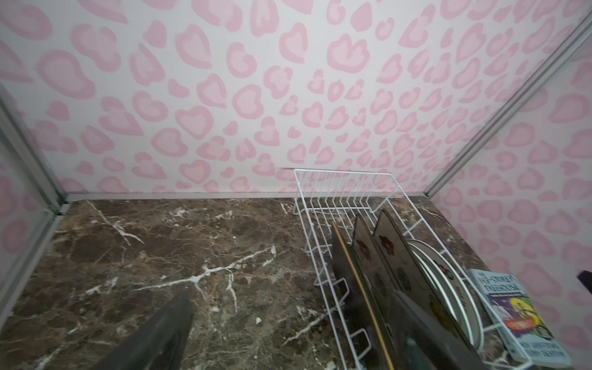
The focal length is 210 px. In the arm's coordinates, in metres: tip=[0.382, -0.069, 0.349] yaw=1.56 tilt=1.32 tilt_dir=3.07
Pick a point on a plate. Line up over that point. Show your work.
Plate: pixel (451, 297)
Spot straight below the gripper: below the image
Offset right in the image: about 0.309 m
Offset up in the image: about 0.095 m
Image right, in the arm's axes = (cos(yaw), sin(yaw)) = (cos(1.56), sin(1.56)) = (0.011, 1.000)
Image up, in the arm's axes = (-sin(yaw), cos(yaw)) = (-1.000, 0.011)
Move = offset right * image right + offset up * image up = 0.309 * (0.011, 1.000) + 0.095 * (-1.000, 0.011) = (-0.092, 0.310) m
Target = tip + move = (0.382, -0.069) + (-0.092, 0.310) = (0.290, 0.241) m
Length of the move = sqrt((-0.092)^2 + 0.310^2) = 0.323 m
Lined up before the move (within 0.02 m)? 0.323 >= 0.02, so no
